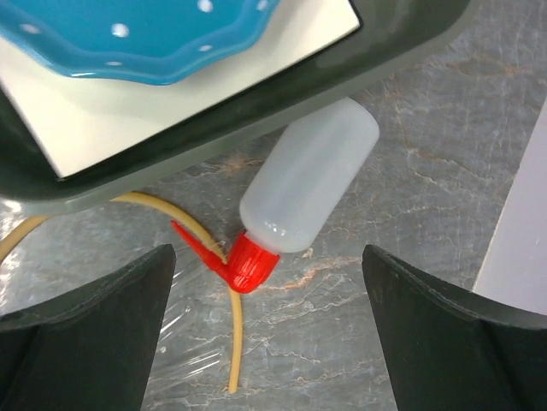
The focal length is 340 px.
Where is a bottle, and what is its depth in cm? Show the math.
Position in the image: (321, 150)
Edges: (206, 264), (375, 121)
Span in pixels = sqrt((375 - 206)^2 + (264 - 121)^2) = 221 px
Physical span ≈ 14.8 cm
Depth = focal length * physical span / span in pixels = 340 * 14.8 / 221 = 22.8 cm
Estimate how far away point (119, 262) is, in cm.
24.4
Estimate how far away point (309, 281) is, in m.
0.29
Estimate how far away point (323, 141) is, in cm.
21.5
